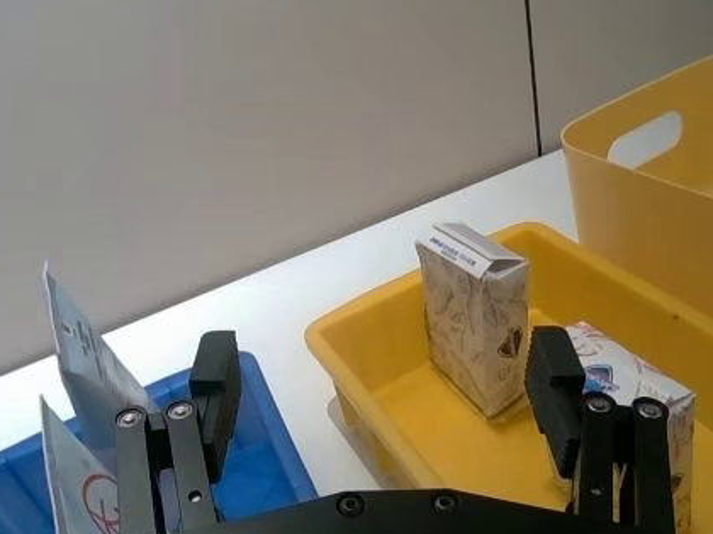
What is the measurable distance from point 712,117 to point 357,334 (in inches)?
12.81

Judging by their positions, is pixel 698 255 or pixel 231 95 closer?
pixel 698 255

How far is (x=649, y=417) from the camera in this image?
150mm

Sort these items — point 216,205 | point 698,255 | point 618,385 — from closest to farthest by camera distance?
1. point 618,385
2. point 698,255
3. point 216,205

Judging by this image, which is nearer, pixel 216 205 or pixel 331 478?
pixel 331 478

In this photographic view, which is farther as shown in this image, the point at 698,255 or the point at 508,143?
the point at 508,143

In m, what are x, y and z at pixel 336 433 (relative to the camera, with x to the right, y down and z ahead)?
(-0.013, 0.110, 0.443)

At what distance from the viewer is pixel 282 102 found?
1.864ft

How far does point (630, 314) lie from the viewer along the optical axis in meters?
0.388

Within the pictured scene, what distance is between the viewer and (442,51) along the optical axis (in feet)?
2.019

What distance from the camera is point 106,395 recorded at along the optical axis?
0.289 meters

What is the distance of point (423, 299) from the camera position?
449mm

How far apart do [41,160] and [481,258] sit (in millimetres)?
341

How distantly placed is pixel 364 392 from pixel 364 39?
1.104ft

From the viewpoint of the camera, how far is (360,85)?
1.954 feet

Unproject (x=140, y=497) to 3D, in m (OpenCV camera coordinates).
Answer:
(-0.046, 0.049, 0.140)

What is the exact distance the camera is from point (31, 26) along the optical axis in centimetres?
45.7

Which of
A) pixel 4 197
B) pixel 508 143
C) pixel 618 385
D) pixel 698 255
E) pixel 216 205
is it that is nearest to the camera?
pixel 618 385

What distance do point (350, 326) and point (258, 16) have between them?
0.263 m

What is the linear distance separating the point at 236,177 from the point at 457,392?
272 mm

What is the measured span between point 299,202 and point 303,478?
1.125 feet

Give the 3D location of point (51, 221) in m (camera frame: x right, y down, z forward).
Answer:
(-0.239, -0.036, 0.524)

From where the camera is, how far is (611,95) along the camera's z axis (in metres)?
0.724
